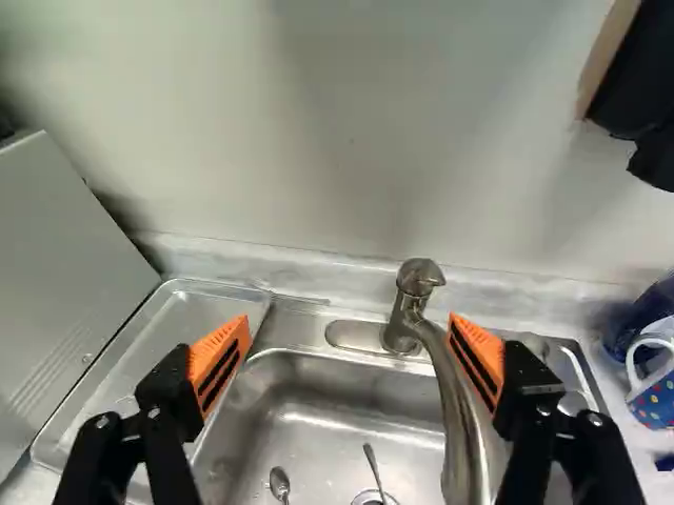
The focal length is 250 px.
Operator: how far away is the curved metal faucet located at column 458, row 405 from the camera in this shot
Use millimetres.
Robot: 190 millimetres
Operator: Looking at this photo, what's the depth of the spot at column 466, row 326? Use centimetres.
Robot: 15.3 centimetres
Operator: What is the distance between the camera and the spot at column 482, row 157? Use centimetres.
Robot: 29.2 centimetres
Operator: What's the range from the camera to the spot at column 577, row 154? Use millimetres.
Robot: 271 millimetres
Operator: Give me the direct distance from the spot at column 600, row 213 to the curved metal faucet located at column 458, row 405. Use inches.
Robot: 12.6 inches
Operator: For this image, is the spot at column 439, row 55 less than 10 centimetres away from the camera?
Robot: nope
